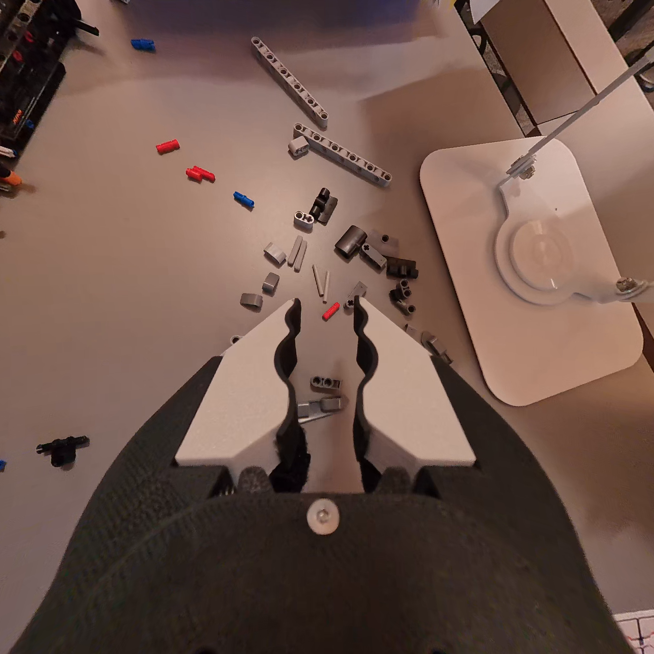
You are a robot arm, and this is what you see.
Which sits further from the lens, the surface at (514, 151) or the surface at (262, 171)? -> the surface at (514, 151)
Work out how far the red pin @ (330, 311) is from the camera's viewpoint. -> 202 mm
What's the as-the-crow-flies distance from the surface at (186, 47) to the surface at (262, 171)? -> 117 mm
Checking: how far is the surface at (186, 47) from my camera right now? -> 217 mm
